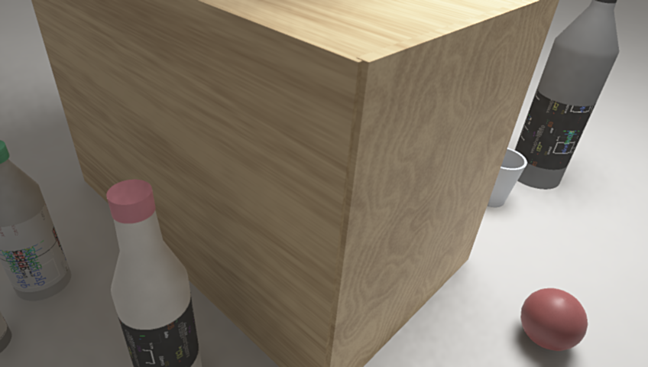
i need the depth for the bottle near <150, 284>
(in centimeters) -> 34.8 cm.
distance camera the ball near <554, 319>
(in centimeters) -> 47.6 cm.
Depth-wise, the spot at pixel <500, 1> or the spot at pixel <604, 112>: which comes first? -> The spot at pixel <500, 1>.
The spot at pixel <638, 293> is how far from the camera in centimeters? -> 59.0 cm.
